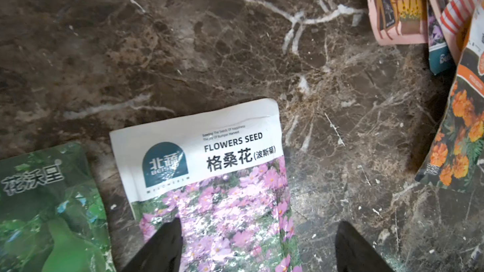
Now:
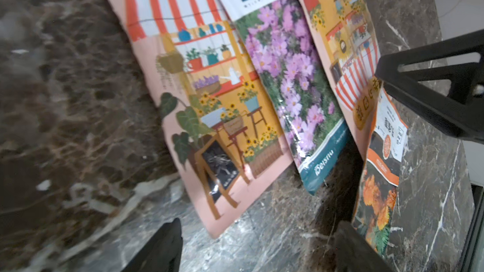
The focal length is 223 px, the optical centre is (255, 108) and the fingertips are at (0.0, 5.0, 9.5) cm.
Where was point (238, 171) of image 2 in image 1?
[395, 21]
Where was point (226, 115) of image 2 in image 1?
out of view
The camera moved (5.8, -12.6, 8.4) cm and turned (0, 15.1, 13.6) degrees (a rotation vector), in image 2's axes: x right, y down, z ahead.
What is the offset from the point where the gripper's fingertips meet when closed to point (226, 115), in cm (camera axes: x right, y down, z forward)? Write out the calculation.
In image 1: out of view, so can't triangulate
Estimated depth ≈ 13.3 cm
Right of the camera = (x − centre x) × depth / focal length = (226 − 255) × 13.3 / 223 = -1.7 cm
Down from the camera = (y − centre y) × depth / focal length = (115 − 108) × 13.3 / 223 = 0.4 cm
From the fingertips = (right, down, depth) − fingertips = (-1.7, 0.4, 13.3) − (0.0, 5.0, 9.5) = (-1.7, -4.6, 3.8) cm
Would the fingertips close on that exact spot? no
